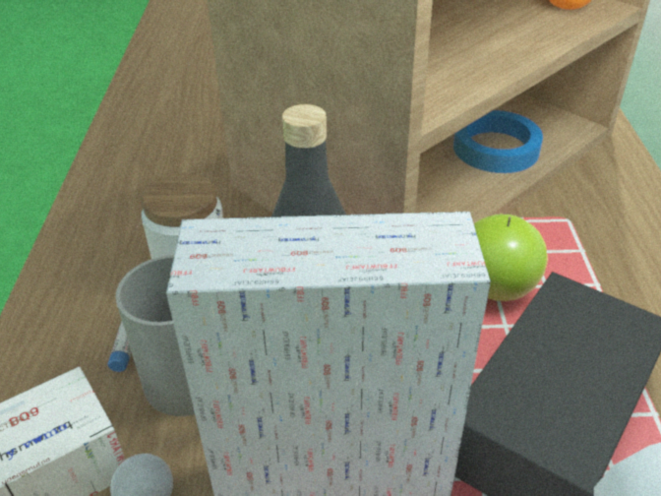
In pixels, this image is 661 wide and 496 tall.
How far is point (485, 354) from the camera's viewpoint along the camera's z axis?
24.38 inches

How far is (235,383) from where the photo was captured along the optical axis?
395 millimetres

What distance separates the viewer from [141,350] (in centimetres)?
53.3

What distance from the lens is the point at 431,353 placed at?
0.384 metres

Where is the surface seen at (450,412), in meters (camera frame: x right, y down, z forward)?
(0.073, 0.100, 0.421)

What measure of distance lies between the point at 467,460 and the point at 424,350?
164mm

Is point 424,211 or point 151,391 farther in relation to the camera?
point 424,211

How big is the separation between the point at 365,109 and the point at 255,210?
24.3cm

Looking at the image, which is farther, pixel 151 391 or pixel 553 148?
pixel 553 148

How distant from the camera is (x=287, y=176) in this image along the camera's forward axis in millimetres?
512

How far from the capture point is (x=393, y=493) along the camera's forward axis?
1.574 ft

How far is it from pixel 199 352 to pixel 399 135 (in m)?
0.271

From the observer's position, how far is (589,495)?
0.444 metres

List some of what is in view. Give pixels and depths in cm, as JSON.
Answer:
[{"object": "box", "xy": [558, 393], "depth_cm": 50.3}]

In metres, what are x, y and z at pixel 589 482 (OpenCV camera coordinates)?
(0.169, 0.153, 0.448)

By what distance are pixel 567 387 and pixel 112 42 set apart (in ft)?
8.451

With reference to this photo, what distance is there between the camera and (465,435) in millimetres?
490
